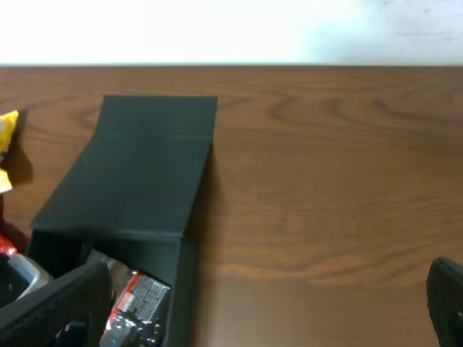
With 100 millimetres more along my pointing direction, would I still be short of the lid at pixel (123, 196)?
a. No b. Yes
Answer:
b. Yes
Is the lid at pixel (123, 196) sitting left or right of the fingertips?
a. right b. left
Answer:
b. left
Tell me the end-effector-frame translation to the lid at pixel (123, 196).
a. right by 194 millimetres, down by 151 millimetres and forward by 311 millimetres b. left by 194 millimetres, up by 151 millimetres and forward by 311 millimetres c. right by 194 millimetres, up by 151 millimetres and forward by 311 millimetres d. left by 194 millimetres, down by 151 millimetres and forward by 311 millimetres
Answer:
d. left by 194 millimetres, down by 151 millimetres and forward by 311 millimetres
